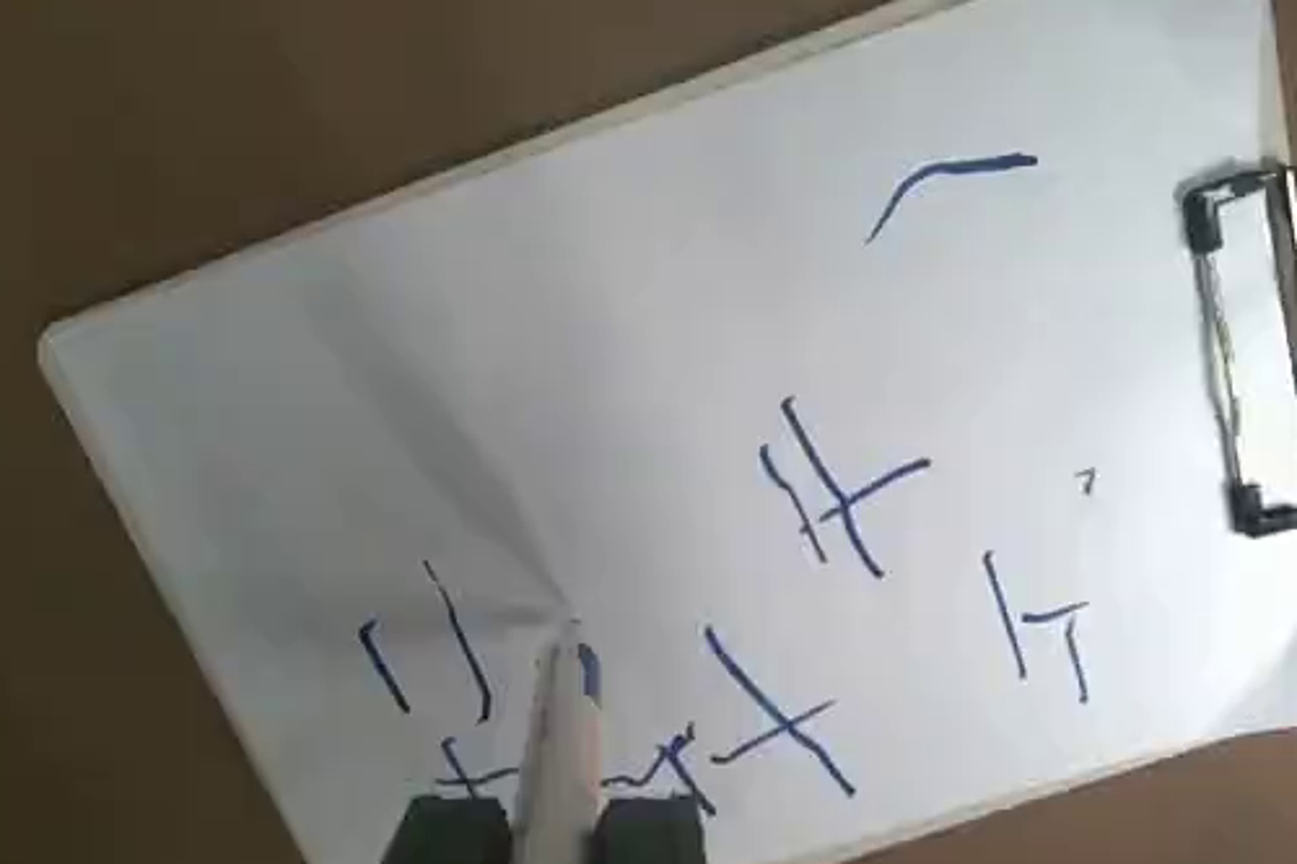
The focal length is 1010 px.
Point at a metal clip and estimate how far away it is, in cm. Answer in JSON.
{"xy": [1267, 348], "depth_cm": 25.7}
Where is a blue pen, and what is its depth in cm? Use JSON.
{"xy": [553, 777], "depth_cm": 15.9}
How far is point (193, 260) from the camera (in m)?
0.245
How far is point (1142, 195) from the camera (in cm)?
24.5
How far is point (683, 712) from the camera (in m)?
0.285
